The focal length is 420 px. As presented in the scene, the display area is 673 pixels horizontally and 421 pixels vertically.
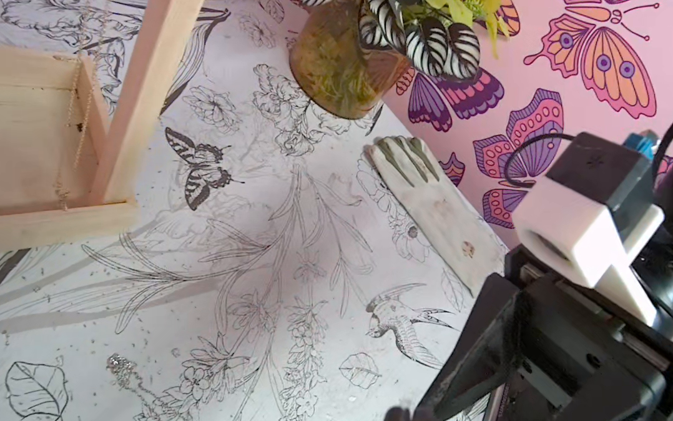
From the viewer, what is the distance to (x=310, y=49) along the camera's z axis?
0.584 meters

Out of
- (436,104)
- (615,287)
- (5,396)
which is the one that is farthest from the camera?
(436,104)

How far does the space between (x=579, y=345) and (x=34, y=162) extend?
16.31 inches

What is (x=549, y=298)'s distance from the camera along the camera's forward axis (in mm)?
196

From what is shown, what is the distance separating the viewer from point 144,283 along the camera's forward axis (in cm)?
37.9

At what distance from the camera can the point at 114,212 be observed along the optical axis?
1.186ft

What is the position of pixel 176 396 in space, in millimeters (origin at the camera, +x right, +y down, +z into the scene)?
(-115, 130, 349)

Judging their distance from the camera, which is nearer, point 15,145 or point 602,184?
point 602,184

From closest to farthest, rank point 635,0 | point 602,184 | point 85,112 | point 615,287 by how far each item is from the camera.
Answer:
1. point 602,184
2. point 615,287
3. point 85,112
4. point 635,0

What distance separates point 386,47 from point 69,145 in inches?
11.84

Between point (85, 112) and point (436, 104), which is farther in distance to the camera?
point (436, 104)

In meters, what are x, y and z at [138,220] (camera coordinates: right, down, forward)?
(-0.166, 0.007, 0.404)

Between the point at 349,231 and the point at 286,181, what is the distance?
9.3cm

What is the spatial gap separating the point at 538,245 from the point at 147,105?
0.807ft

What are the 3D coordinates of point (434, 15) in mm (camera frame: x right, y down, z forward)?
(107, -197, 434)

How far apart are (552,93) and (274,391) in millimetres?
535

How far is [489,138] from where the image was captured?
26.77 inches

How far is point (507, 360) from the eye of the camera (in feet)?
0.750

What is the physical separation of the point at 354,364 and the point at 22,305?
0.870 ft

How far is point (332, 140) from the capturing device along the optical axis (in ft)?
1.944

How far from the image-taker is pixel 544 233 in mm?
144

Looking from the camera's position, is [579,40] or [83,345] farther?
[579,40]

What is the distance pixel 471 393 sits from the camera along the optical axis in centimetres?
21.9
